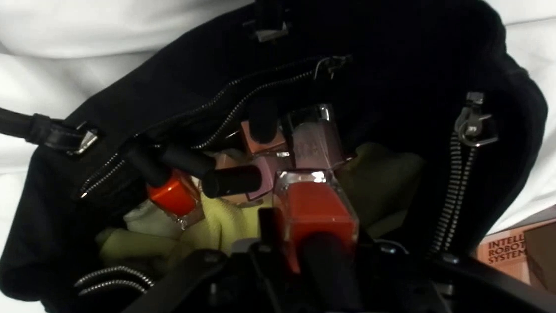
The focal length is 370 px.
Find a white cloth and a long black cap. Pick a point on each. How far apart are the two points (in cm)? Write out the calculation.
White cloth: at (30, 54), depth ≈ 25.2 cm
Long black cap: at (183, 158), depth ≈ 23.1 cm
Offset in the image plane ≈ 13.1 cm
Depth offset = 25.2 - 23.1 = 2.1 cm
Straight-line distance = √(offset in the image plane² + depth offset²) = √(13.1² + 2.1²) = 13.3 cm
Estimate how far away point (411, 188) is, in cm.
26.2
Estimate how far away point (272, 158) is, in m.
0.225
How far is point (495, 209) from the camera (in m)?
0.159
